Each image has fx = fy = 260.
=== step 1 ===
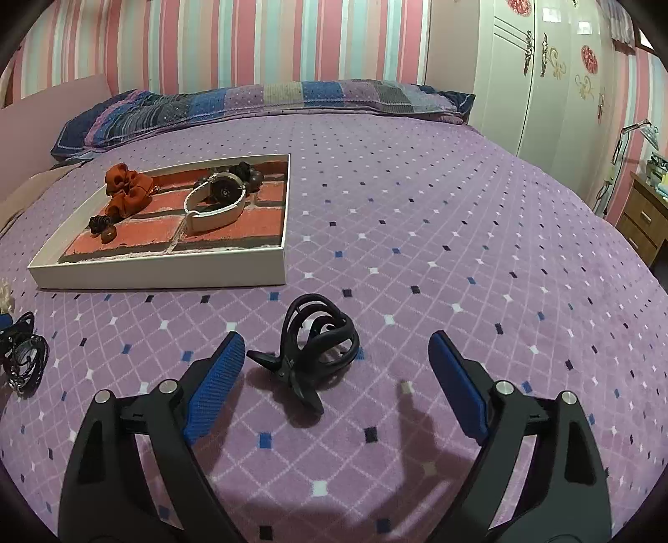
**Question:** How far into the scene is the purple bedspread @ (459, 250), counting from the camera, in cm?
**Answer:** 23.3

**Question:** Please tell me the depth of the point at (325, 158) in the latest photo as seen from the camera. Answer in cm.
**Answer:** 43.3

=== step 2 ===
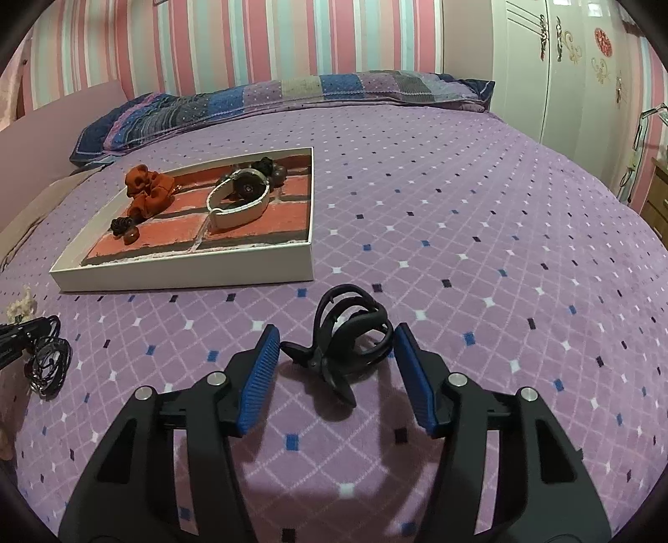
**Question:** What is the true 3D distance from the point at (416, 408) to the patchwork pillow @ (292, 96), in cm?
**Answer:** 108.7

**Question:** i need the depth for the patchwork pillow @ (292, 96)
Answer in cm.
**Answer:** 86.3

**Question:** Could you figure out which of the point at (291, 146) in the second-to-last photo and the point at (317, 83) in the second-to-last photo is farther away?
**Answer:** point at (317, 83) in the second-to-last photo

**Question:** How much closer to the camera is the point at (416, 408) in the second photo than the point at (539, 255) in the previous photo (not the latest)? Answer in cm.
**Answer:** 15.6

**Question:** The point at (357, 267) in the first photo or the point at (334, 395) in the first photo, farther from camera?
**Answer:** point at (357, 267) in the first photo

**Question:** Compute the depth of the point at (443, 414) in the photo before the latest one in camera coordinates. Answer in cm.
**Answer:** 11.4

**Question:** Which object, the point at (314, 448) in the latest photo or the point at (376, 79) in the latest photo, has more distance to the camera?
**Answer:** point at (376, 79) in the latest photo

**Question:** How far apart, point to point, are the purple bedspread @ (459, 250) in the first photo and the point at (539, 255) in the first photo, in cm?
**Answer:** 11.7

